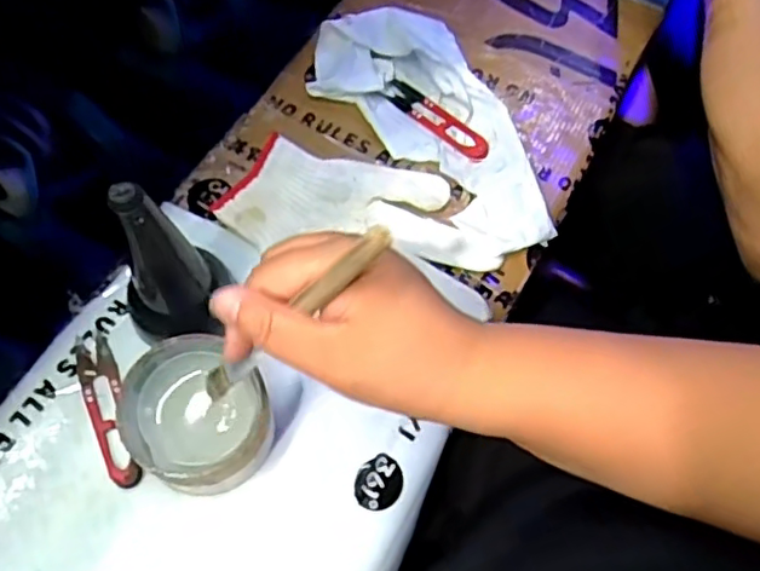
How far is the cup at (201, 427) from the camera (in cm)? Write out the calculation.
Endpoints: (195, 333), (195, 494)
Physical size ≈ 9.6 cm
Size in the image = 494 - 333 = 161 px
Focal length ≈ 710 px
Depth = focal length · physical size / size in the image = 710 · 9.6 / 161 = 42.3 cm
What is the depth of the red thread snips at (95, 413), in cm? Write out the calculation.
Endpoints: (95, 334), (133, 487)
Physical size ≈ 9.8 cm
Size in the image = √((133 - 95)² + (487 - 334)²) = 158 px
Depth = focal length · physical size / size in the image = 710 · 9.8 / 158 = 44.0 cm
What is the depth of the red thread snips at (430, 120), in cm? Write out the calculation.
Endpoints: (388, 83), (487, 155)
Physical size ≈ 9.4 cm
Size in the image = √((487 - 388)² + (155 - 83)²) = 122 px
Depth = focal length · physical size / size in the image = 710 · 9.4 / 122 = 54.7 cm
